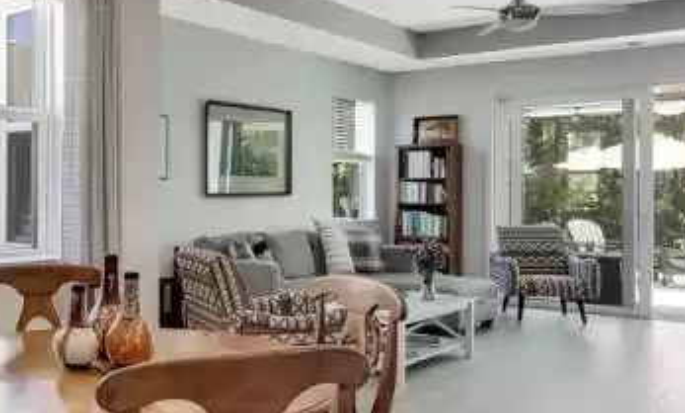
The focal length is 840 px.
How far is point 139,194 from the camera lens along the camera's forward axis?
3.83 meters

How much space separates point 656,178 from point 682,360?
2325 mm

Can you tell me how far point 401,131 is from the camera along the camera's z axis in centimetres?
920

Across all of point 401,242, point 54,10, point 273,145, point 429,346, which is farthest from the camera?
point 401,242

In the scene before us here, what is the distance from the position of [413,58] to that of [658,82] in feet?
6.86

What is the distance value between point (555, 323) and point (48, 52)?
5344 millimetres

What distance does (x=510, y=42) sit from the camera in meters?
7.90

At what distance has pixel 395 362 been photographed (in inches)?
94.3

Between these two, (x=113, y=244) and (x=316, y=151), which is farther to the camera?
(x=316, y=151)

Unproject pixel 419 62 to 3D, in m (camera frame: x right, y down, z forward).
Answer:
(0.70, -1.41, 8.39)

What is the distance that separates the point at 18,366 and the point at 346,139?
6519 mm

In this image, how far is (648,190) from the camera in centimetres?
806

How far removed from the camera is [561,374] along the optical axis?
18.3 feet

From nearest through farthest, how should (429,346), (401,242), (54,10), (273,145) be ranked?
(54,10), (429,346), (273,145), (401,242)

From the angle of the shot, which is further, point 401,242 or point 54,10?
point 401,242

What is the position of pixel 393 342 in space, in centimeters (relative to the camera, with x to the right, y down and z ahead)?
(13, 37, 241)

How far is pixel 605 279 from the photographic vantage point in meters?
8.29

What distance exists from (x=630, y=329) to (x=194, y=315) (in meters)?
3.94

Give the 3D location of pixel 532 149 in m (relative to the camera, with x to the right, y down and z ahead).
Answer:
(1.78, -0.58, 8.72)

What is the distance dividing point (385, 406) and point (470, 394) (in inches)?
106

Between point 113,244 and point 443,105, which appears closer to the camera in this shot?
point 113,244

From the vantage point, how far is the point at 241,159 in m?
6.82

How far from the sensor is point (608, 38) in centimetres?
752
